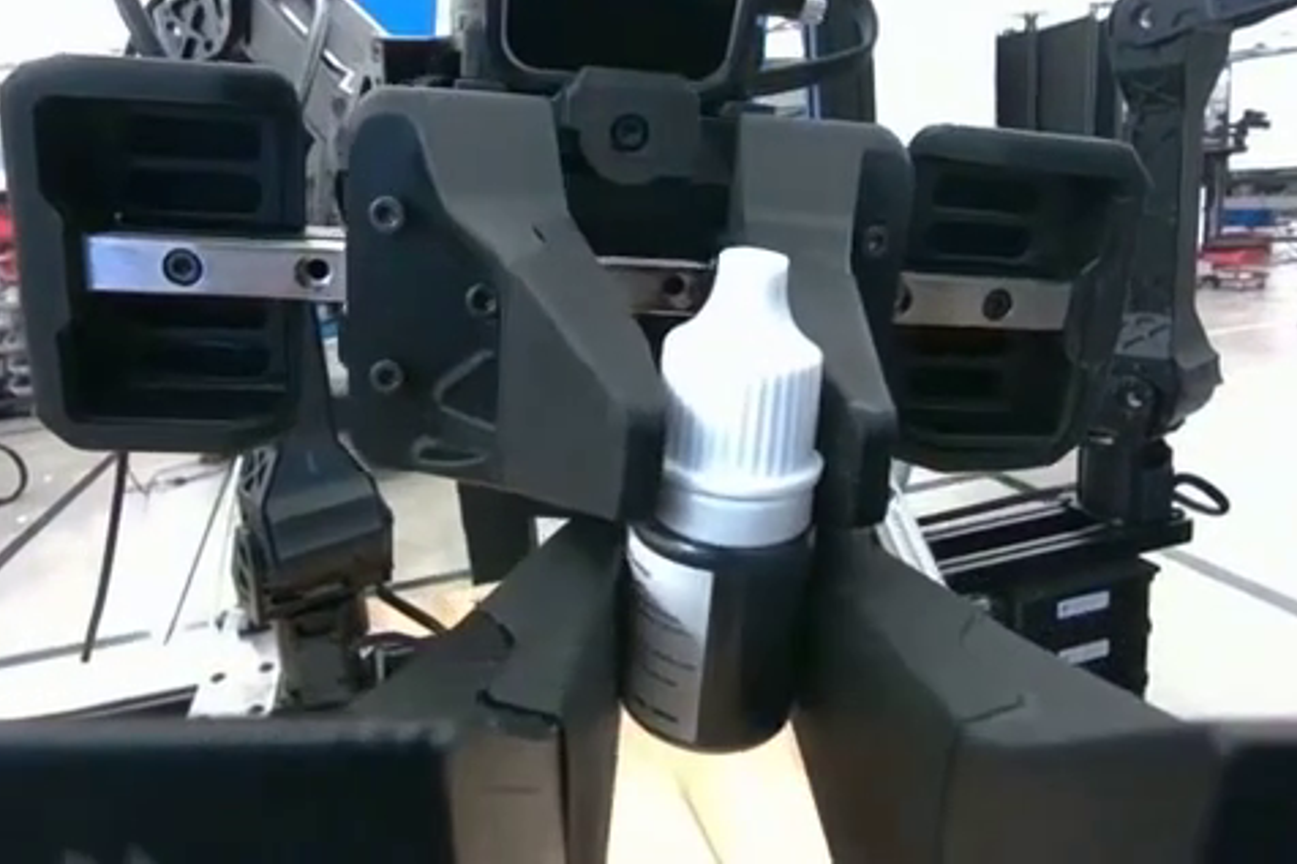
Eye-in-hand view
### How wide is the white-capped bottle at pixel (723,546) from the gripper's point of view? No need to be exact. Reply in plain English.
Side to side, the width of the white-capped bottle at pixel (723,546) is about 14mm.

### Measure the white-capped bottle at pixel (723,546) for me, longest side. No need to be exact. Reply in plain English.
In real life, the white-capped bottle at pixel (723,546) is about 49mm long.

